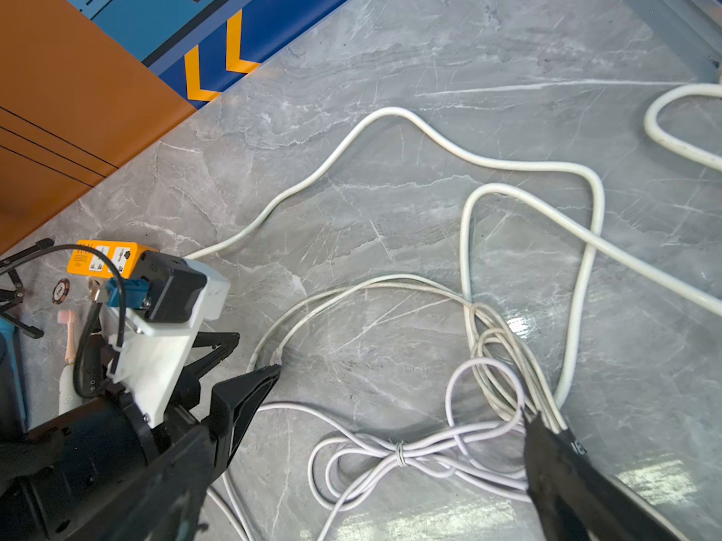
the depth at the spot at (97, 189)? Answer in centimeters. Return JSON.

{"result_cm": 58.1}

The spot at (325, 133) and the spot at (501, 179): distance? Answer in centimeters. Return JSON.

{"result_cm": 21.1}

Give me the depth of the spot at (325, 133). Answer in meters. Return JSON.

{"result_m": 0.383}

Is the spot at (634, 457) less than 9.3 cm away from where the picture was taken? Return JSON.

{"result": false}

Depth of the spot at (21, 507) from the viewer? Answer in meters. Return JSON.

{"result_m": 0.161}

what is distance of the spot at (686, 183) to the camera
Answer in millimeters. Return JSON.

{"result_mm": 221}

